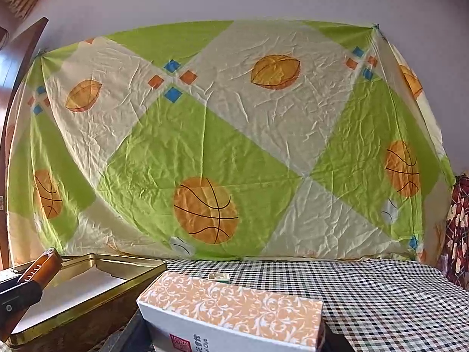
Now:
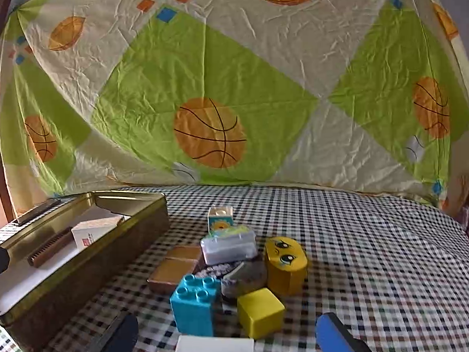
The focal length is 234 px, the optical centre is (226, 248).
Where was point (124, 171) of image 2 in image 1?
[124, 241]
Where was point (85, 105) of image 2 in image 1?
[93, 171]
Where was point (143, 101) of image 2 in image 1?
[147, 175]
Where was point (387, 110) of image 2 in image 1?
[362, 180]
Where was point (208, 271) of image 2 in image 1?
hidden
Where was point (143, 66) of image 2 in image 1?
[149, 141]
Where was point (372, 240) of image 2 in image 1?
[355, 296]
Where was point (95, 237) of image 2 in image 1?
[104, 290]
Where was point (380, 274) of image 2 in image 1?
[363, 319]
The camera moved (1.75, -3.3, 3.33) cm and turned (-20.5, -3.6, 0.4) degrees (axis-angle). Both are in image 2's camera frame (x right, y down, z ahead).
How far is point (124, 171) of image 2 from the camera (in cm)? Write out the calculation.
In image 1: (124, 241)
Lens distortion: too large to triangulate
Depth by eye ≈ 53.7 cm
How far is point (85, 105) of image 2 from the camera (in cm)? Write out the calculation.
In image 1: (93, 171)
Lens distortion: too large to triangulate
Depth by eye ≈ 42.2 cm
